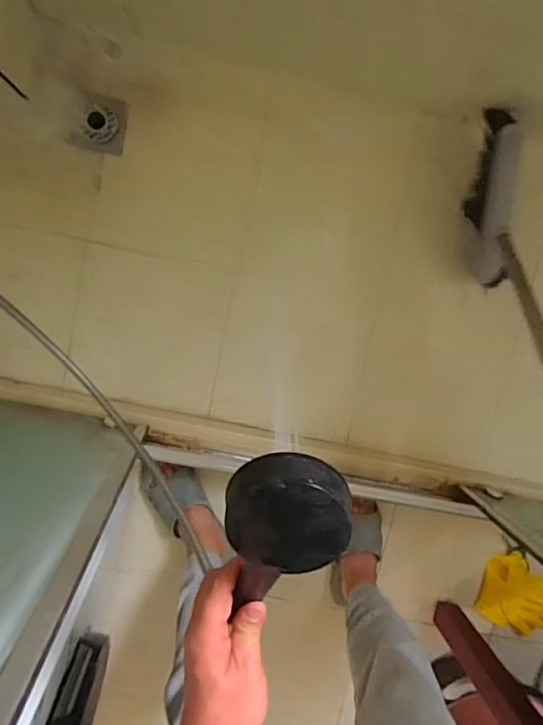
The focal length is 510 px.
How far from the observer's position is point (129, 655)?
1111 mm

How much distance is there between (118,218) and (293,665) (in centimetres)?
107.3

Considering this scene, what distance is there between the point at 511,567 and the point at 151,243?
3.574 ft

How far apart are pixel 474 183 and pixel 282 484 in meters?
0.919

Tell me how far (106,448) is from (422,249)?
743 millimetres

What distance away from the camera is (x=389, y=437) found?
1135 millimetres

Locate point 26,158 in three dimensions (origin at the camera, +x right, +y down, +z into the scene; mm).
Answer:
(-465, -387, 940)

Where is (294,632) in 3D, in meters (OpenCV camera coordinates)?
(0.052, 0.634, 1.202)

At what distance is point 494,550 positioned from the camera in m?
1.200

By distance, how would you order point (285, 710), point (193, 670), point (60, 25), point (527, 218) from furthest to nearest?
point (285, 710)
point (527, 218)
point (60, 25)
point (193, 670)

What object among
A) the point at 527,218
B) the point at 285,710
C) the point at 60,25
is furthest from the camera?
the point at 285,710

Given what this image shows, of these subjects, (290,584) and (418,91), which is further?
(290,584)

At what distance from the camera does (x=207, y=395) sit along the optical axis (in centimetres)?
107.4

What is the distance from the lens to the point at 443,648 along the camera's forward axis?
1.162m

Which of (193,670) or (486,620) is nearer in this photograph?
(193,670)

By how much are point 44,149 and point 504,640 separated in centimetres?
153.8

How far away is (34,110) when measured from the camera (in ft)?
3.036

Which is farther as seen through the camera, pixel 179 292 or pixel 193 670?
pixel 179 292

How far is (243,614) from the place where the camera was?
1.330 ft

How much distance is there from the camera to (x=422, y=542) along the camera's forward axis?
1208mm

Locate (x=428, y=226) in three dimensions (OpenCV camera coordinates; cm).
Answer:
(32.3, -28.1, 106.6)

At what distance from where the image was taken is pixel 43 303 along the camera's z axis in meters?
0.987

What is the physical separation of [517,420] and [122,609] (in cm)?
96.4
